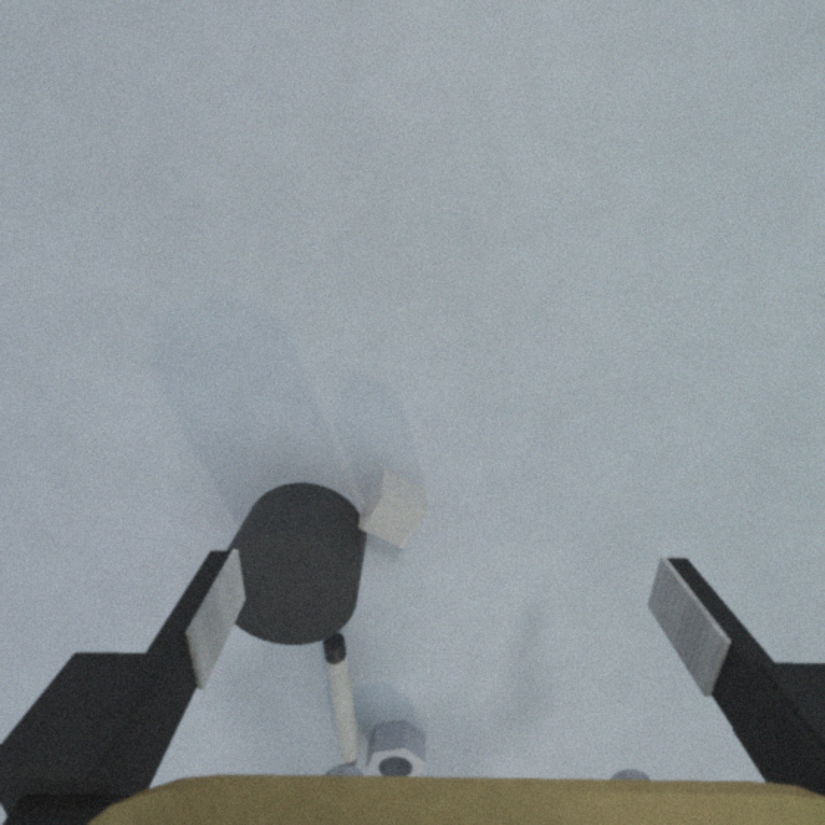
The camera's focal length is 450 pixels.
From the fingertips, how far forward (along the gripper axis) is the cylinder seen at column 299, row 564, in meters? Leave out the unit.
0.033

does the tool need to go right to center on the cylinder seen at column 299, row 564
no

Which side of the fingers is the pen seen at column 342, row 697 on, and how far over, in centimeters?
4.0 to the left

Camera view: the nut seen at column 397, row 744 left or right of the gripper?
left

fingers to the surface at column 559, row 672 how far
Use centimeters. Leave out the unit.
14.3

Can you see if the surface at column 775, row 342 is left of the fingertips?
no

